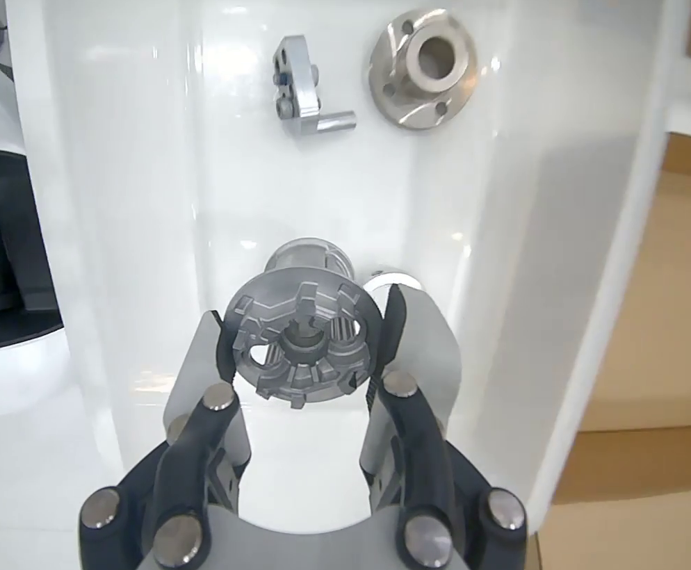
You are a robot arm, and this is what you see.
point-to-point distance the flange near (423, 66)–the toothed hub near (301, 352): 157 millimeters
the toothed hub near (301, 352) depth: 111 millimeters
real distance the surface at (334, 279) to the surface at (579, 46): 204 millimeters
far object the flange near (423, 66) vs the surface at (140, 475): the flange near (423, 66)
